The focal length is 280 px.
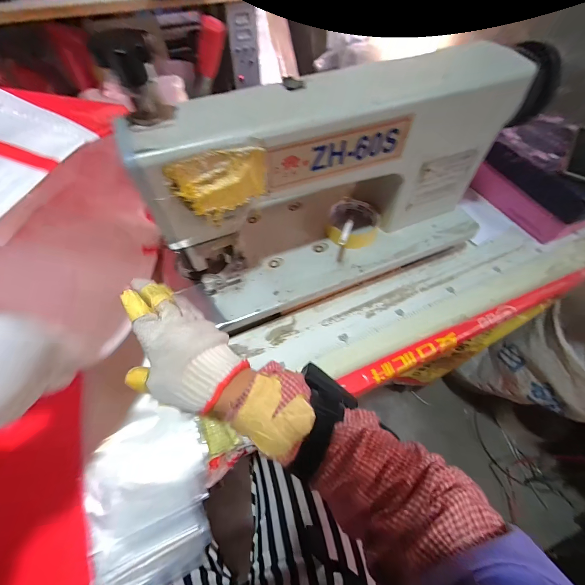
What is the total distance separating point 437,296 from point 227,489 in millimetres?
868

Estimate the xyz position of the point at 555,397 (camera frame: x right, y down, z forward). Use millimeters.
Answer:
(622, 248, 663)

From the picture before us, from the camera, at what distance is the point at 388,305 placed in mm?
447

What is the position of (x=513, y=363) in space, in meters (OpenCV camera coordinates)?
(0.601, 0.193, 0.764)

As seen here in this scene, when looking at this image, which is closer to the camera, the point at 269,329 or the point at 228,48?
the point at 269,329

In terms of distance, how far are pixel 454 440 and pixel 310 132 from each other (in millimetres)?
1204

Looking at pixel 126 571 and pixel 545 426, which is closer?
pixel 126 571

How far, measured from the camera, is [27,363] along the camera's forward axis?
0.18 metres

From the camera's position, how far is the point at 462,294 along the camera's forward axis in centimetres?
45.5

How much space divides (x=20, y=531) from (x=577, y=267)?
82.1cm

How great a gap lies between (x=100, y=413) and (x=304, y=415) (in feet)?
0.80

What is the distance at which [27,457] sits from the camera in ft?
0.94

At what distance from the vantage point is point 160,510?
28.7 centimetres

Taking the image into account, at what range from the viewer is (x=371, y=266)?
1.378 feet

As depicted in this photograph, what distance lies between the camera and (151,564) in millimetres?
272

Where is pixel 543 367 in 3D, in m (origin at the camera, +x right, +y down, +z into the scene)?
(0.605, 0.182, 0.678)

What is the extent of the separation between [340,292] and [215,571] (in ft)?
1.44

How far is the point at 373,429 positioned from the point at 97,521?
279mm

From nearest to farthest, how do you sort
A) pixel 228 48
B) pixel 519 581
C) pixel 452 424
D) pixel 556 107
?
pixel 519 581, pixel 556 107, pixel 452 424, pixel 228 48

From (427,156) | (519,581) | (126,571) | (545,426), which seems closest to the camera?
(519,581)

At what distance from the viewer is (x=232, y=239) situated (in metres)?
0.35

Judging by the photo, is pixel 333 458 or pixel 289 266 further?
pixel 289 266

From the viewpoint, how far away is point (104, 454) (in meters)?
0.29
